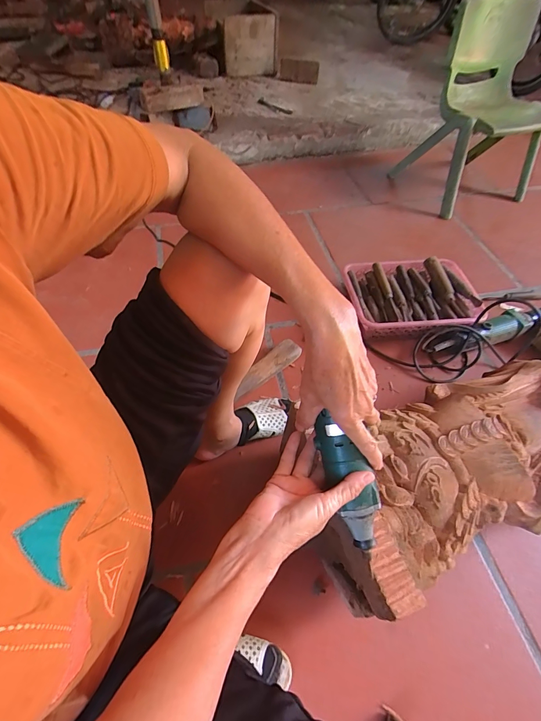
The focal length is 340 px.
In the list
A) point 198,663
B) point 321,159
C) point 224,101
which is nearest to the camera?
point 198,663

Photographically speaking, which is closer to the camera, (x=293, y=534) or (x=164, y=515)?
(x=293, y=534)

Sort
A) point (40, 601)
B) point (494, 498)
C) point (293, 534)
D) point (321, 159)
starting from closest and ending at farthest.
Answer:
point (40, 601), point (293, 534), point (494, 498), point (321, 159)

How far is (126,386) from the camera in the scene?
377mm

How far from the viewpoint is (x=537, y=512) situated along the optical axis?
51.6 centimetres

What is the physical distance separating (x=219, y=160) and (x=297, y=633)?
2.146 feet

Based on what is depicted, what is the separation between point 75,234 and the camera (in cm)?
26.8

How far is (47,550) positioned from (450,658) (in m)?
0.608

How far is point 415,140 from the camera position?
1.577 m

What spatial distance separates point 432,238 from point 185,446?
1125 millimetres

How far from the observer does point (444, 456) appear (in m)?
0.499

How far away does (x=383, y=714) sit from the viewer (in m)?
0.465

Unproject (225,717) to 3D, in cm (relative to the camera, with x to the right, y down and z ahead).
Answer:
(-3.4, 26.8, 24.2)

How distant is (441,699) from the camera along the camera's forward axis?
0.483 metres

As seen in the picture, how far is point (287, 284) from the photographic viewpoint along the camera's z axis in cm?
31.1

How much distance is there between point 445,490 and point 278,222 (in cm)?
41.1

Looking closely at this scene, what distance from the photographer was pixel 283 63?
2062mm

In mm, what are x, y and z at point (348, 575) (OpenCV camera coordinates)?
(112, 308, 478)

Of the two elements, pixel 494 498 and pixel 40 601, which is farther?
pixel 494 498

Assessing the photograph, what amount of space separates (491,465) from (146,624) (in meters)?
0.495

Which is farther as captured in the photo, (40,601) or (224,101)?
(224,101)

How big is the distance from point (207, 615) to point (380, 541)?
233mm

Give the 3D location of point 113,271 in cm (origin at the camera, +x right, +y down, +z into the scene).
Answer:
(-47.5, -26.5, 103.6)
